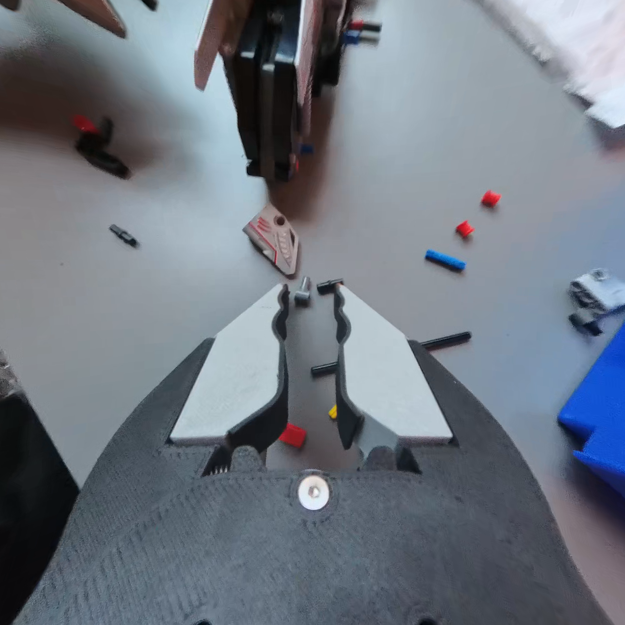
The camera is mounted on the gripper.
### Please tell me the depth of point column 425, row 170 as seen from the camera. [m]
Roughly 0.172 m.

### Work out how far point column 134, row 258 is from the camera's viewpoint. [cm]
Around 16.2 cm.

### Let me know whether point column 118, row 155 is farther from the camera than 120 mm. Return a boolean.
true

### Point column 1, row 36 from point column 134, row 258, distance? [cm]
The distance is about 19.7 cm.

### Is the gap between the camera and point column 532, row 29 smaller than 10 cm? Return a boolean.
false

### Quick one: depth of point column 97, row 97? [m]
Close to 0.179 m.

